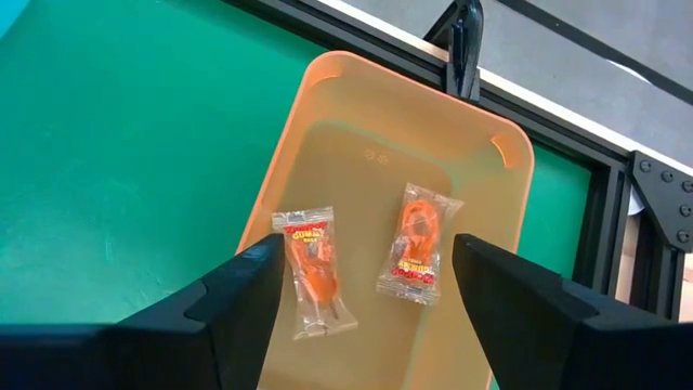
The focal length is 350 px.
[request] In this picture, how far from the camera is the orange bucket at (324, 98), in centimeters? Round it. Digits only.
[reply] 21
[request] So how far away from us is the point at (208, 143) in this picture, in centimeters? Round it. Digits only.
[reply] 22
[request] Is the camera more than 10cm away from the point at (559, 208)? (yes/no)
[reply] Yes.
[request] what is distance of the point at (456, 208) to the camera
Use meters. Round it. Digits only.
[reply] 0.23
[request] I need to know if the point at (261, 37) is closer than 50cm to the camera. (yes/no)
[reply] Yes.
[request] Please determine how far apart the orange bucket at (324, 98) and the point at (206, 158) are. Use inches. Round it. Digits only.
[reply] 3
